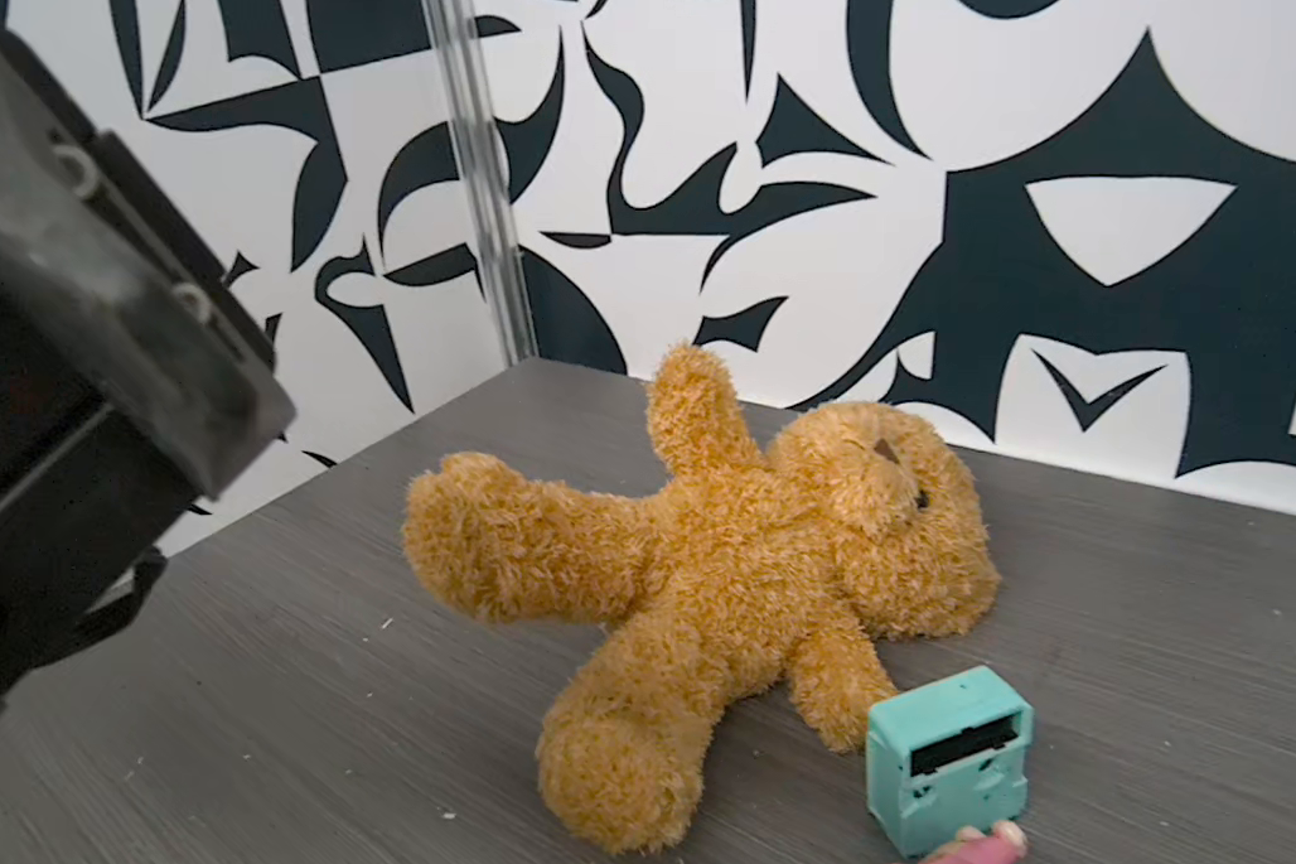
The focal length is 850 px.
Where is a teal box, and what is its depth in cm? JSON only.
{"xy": [948, 737], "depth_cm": 34.1}
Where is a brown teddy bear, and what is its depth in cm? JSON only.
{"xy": [797, 553], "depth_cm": 43.6}
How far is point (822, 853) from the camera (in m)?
0.37
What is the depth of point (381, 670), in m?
0.53
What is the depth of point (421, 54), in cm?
83.3
